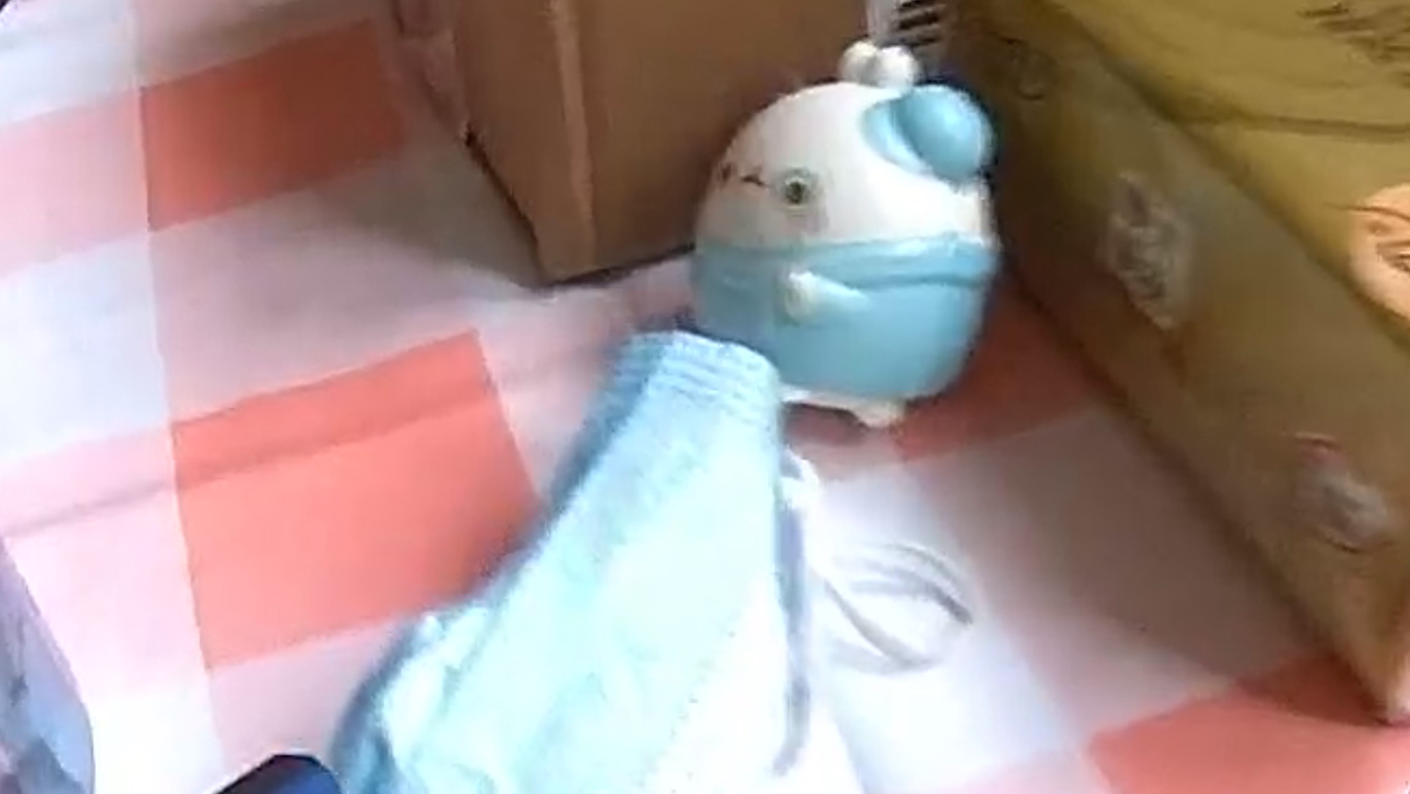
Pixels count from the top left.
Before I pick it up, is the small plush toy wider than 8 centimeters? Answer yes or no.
no
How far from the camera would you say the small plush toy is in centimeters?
23.0
